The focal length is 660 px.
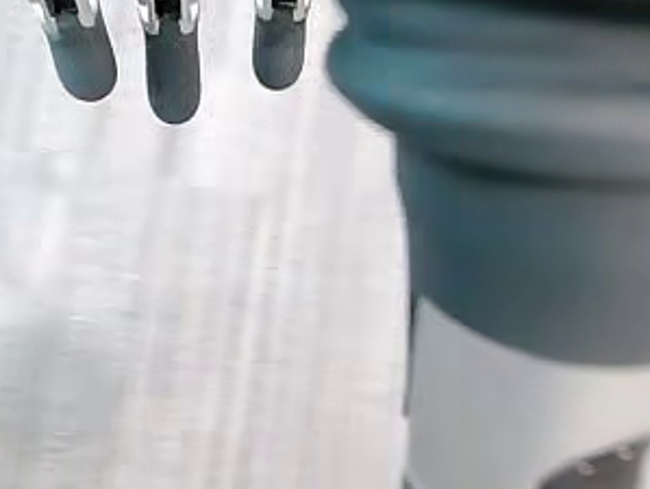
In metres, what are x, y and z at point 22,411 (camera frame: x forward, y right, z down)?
(0.488, -0.235, 0.132)

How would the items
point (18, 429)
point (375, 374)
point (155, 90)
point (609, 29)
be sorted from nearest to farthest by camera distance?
1. point (609, 29)
2. point (155, 90)
3. point (18, 429)
4. point (375, 374)

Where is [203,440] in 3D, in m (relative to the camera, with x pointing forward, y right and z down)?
(0.569, -0.106, 0.169)

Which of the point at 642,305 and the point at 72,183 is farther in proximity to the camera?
the point at 72,183

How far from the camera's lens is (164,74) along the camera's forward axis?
0.164 meters

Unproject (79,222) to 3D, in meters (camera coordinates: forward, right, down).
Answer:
(0.521, -0.204, -0.018)

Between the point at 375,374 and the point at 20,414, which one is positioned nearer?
the point at 20,414

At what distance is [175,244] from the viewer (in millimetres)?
566

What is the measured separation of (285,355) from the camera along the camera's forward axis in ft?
2.035

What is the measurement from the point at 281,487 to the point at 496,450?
1.898 ft

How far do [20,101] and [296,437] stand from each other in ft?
1.272

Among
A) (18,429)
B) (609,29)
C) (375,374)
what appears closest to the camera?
(609,29)

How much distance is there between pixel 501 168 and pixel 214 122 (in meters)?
0.561

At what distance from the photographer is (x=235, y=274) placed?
59.7 cm

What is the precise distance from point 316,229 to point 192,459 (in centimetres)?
24.2

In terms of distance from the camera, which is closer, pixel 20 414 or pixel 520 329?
pixel 520 329

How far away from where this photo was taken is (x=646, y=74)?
5.2 centimetres

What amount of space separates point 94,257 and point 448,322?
505 mm

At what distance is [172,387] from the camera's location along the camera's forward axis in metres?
0.556

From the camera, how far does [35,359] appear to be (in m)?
0.495

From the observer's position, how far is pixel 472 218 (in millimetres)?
58

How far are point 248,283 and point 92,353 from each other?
15.6 centimetres

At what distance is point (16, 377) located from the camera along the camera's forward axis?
486 mm
